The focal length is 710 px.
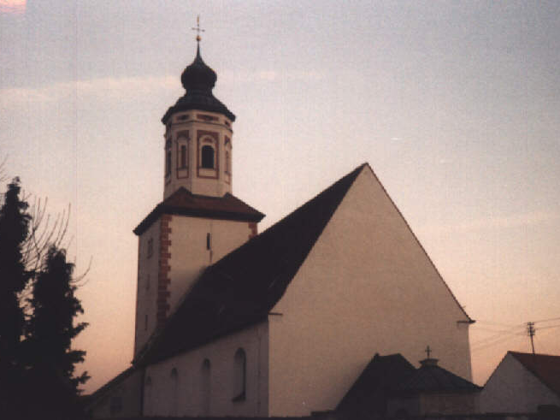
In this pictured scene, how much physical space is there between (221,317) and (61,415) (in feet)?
23.8

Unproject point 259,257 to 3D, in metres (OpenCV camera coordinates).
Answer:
(-0.78, 1.79, 26.88)

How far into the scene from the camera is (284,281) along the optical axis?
21.3 m

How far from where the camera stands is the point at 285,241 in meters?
25.6

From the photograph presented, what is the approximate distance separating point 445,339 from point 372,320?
8.84 feet

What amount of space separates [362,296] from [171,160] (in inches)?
659

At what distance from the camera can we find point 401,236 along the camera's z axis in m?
22.9

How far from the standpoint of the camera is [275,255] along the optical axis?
25158 mm

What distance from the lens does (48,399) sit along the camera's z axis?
2154 cm

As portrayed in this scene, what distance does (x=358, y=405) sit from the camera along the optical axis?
64.5 feet

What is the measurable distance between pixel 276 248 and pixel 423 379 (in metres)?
9.04

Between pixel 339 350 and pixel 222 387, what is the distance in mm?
4682

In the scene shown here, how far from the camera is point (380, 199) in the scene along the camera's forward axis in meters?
23.0

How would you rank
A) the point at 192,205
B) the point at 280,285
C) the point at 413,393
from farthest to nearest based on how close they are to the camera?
the point at 192,205, the point at 280,285, the point at 413,393

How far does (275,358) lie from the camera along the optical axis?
20.0 metres

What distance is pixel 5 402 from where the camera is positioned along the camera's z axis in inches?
639

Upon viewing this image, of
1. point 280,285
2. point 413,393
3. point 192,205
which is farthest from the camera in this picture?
point 192,205

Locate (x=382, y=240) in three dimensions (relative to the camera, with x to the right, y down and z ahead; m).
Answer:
(3.28, 0.98, 22.60)

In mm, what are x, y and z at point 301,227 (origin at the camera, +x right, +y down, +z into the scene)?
(748, 629, 24760)

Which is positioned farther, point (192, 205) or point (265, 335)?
point (192, 205)

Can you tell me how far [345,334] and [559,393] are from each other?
803 inches

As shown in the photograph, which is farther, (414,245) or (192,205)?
(192,205)

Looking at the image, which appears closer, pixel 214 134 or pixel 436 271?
pixel 436 271
